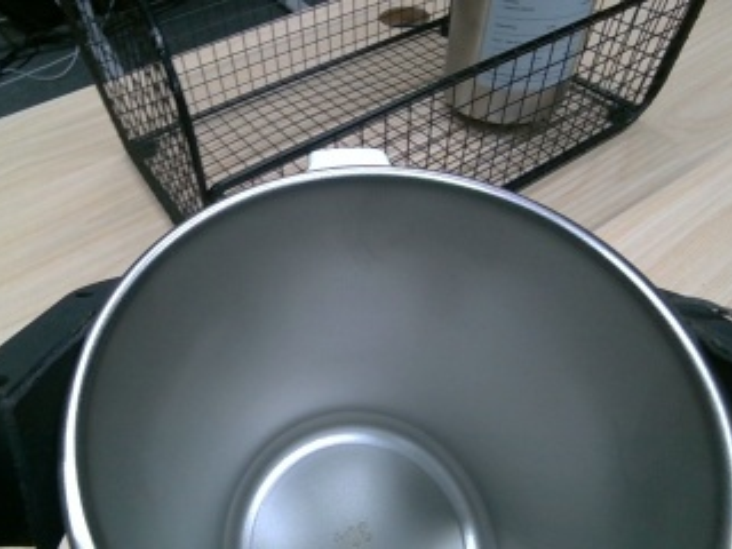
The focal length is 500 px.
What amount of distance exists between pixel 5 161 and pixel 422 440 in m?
0.396

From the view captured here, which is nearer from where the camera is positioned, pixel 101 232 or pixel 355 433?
pixel 355 433

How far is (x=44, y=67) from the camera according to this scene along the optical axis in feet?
5.554

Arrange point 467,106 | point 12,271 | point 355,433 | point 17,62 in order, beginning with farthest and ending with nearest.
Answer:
1. point 17,62
2. point 467,106
3. point 12,271
4. point 355,433

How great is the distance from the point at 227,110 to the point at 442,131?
0.168 meters

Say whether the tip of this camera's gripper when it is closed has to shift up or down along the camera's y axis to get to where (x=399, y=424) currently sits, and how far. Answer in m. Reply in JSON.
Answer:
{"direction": "down", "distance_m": 0.025}

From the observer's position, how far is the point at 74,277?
0.922 feet

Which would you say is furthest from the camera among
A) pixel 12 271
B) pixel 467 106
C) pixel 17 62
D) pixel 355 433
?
pixel 17 62

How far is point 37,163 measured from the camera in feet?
1.154

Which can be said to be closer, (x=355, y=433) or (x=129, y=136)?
(x=355, y=433)

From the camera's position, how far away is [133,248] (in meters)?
0.295

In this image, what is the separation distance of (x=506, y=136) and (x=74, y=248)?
29.8 centimetres

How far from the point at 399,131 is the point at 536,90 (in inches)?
3.70

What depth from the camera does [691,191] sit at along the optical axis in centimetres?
32.6

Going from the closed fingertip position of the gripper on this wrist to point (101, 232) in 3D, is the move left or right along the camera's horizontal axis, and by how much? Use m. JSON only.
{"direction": "left", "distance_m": 0.170}

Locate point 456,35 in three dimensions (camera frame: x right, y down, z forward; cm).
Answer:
(5.9, -15.7, 33.1)

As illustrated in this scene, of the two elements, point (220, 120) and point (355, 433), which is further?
point (220, 120)

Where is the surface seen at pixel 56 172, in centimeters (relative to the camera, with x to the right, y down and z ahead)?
(-22.7, -7.5, 34.5)

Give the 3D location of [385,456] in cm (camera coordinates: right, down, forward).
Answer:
(0.4, 3.9, 10.6)

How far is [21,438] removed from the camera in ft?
0.187

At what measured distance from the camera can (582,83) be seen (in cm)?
39.4

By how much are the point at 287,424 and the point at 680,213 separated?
0.992 ft

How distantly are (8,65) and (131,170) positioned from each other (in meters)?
1.909

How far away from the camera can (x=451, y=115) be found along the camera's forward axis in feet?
1.227

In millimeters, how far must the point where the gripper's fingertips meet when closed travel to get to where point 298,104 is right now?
317

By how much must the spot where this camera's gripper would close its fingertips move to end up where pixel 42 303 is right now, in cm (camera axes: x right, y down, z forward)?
(-18.6, 0.9, 15.5)

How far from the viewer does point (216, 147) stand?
0.358 meters
